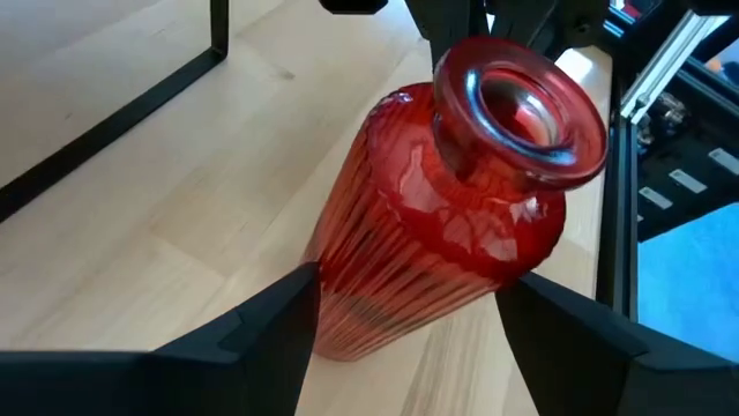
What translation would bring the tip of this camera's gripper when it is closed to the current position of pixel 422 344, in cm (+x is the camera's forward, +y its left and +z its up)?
(6.8, -1.3, -4.5)

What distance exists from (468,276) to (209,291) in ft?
0.408

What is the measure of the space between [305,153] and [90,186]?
10.2 cm

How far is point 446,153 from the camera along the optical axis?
0.227 feet

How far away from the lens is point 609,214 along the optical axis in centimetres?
27.7

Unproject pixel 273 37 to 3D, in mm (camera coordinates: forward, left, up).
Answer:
(251, 67, 117)

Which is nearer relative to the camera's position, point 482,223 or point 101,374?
point 101,374

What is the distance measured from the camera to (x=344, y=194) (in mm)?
87

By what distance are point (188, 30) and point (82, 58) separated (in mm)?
61

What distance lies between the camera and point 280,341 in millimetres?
72

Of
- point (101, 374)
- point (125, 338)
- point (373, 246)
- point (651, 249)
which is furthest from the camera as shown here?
point (651, 249)

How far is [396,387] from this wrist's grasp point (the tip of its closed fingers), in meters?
0.081

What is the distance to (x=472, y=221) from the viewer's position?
7.1 cm

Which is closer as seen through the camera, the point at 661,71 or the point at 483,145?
the point at 483,145

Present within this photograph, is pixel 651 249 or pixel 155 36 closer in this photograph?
pixel 155 36

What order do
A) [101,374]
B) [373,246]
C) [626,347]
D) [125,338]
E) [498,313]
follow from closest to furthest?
[101,374] → [626,347] → [373,246] → [125,338] → [498,313]

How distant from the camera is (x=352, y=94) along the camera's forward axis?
0.815 feet

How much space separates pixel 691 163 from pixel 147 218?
0.586m

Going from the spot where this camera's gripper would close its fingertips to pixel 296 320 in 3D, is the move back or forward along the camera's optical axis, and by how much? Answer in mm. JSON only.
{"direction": "back", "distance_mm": 29}

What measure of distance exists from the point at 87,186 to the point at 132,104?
5.1 cm

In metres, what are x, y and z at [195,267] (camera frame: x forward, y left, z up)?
(0.162, 0.077, -0.024)

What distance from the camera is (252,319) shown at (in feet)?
0.226

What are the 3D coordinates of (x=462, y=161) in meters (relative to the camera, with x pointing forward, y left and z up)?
(0.067, -0.016, 0.009)

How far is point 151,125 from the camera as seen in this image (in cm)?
18.8

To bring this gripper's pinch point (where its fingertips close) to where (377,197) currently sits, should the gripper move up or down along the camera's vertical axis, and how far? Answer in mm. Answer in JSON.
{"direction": "up", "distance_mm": 22}

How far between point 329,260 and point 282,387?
0.035 m

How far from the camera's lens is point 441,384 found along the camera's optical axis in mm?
173
